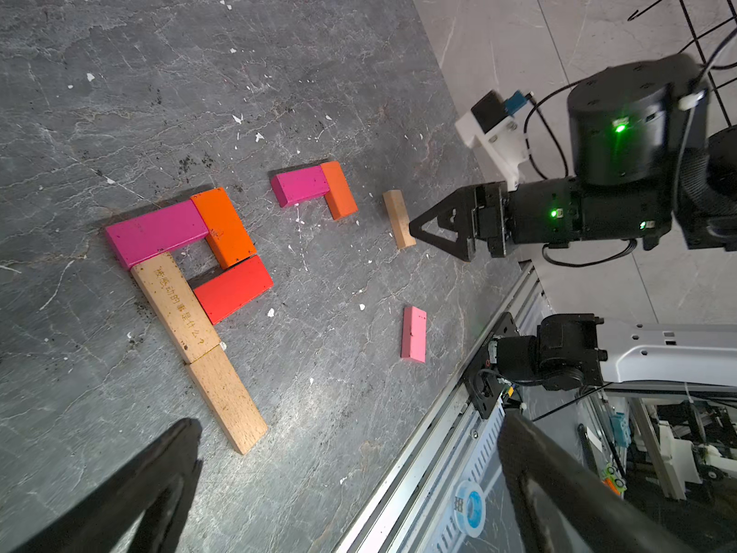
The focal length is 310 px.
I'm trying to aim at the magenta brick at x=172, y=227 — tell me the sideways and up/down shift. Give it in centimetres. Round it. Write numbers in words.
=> thirteen centimetres left / one centimetre up
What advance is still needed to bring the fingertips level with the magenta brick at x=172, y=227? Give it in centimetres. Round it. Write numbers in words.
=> fifteen centimetres
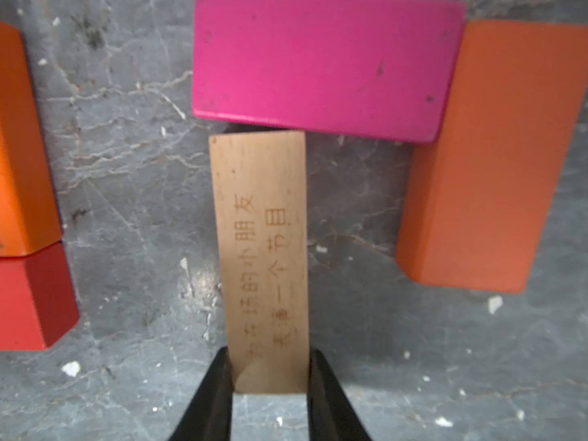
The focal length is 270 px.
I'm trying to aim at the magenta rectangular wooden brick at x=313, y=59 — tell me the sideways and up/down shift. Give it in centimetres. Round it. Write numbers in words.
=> one centimetre right / nine centimetres up
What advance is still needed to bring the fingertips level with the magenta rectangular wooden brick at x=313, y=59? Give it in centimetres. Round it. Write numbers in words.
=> one centimetre
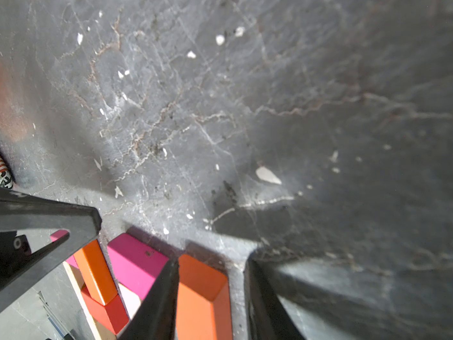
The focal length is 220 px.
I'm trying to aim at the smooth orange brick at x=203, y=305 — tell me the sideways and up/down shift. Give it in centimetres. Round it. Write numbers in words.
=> one centimetre left / two centimetres down
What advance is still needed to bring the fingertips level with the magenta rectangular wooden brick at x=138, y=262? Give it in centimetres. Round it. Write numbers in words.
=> three centimetres
